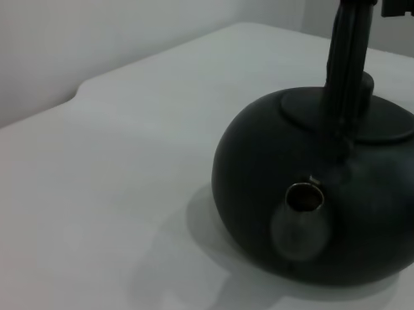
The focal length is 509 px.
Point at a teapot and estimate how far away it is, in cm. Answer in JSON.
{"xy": [348, 202], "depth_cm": 24.0}
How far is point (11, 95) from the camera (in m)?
0.45
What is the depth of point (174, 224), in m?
0.33
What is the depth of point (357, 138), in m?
0.25
